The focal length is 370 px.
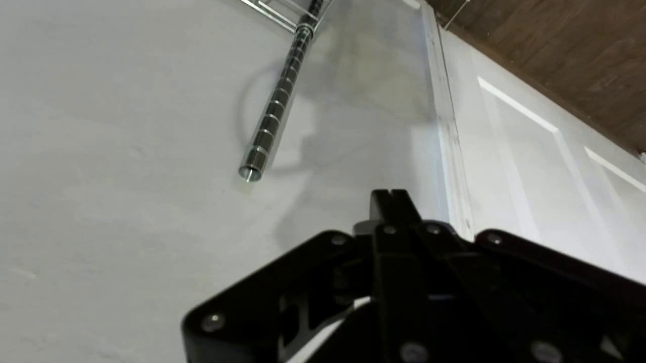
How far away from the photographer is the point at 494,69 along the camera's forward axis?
3.821ft

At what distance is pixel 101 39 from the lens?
389 millimetres

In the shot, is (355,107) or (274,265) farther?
(355,107)

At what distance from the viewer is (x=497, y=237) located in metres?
0.120

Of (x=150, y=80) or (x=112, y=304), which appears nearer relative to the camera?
(x=112, y=304)

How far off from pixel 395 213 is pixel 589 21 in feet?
4.466

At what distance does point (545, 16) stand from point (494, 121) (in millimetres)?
517

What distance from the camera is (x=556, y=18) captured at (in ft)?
3.733

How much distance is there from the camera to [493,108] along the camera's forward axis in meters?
0.941

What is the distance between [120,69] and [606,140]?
162.1 cm

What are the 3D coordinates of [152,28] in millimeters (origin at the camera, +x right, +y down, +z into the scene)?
(-203, -182, 436)

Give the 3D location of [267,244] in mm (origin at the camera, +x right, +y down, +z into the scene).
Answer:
(-55, 58, 351)

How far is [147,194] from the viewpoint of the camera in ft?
1.045

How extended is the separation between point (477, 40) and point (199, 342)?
134.3 cm

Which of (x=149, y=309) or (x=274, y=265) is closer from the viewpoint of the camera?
(x=274, y=265)

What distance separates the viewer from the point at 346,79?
1.993 feet

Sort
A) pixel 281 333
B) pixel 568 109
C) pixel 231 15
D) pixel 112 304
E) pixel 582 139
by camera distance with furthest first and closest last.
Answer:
pixel 568 109
pixel 582 139
pixel 231 15
pixel 112 304
pixel 281 333

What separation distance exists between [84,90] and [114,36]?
0.091 metres

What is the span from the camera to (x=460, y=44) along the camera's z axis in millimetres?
1127

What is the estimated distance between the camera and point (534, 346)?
0.070 metres

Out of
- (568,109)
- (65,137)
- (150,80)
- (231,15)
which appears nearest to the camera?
(65,137)

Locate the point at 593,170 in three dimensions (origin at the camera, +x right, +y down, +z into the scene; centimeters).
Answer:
(78.3, -3.7, 108.1)

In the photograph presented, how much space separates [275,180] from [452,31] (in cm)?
99.9
